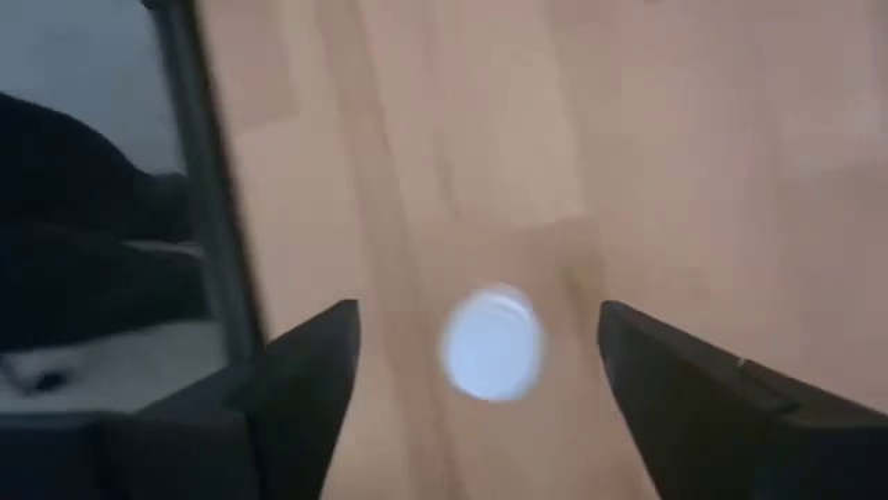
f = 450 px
1. In this image, how far are the gripper's fingertips from the white cap at [489, 342]? (in centimetres) Roughly is fine. Number only.
8
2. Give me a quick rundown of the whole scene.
The gripper's two dark fingers are open over a light wooden surface, with a small round white object between them. A dark edge runs along the left side of the wood, and beyond it there are black shapes against a grey background. The image is quite blurry.
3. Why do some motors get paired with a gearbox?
A reduction gearbox trades speed for more torque at the output.
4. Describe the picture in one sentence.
A blurry wrist-camera view looks down at a small round white object on a light wooden surface, with dark gripper fingers on either side.
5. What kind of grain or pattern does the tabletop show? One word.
Wood
